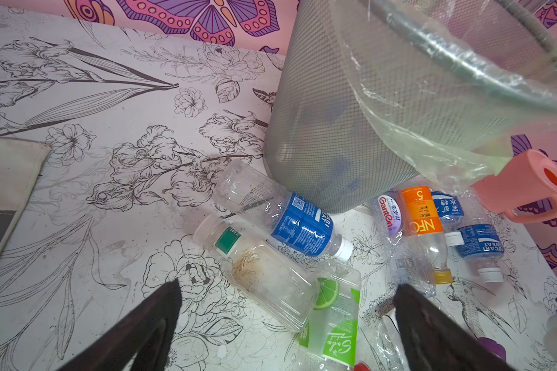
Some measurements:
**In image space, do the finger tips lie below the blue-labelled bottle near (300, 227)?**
Yes.

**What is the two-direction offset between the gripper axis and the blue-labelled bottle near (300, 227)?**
0.016m right; 0.105m down.

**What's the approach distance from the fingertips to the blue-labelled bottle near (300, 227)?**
0.165m.

